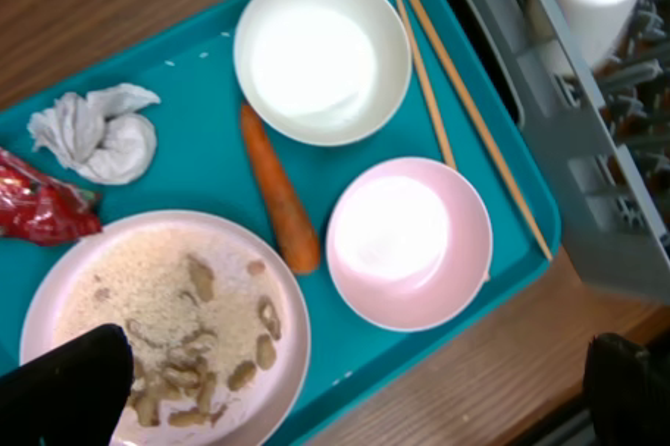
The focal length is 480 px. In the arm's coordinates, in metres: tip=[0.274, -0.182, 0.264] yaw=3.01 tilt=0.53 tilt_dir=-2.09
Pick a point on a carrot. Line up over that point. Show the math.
Carrot: pixel (294, 232)
Going straight down, the gripper lands at: (283, 242)
Error right in the picture ≈ 0.007 m
Error up in the picture ≈ 0.007 m
Picture right, in the arm's axes = (cos(yaw), sin(yaw)) = (cos(3.01), sin(3.01)) = (-0.991, 0.131)
Picture up, in the arm's axes = (-sin(yaw), cos(yaw)) = (-0.131, -0.991)
Move = error right × picture right + error up × picture up = 0.007 × (-0.991, 0.131) + 0.007 × (-0.131, -0.991) = (-0.008, -0.006) m
Goal = tip + move = (0.274, -0.182) + (-0.008, -0.006) = (0.266, -0.188) m
Length of the move = √((-0.008)² + (-0.006)²) = 0.010 m
Lined up to begin with (within 0.02 m)? 0.010 < 0.02, so yes
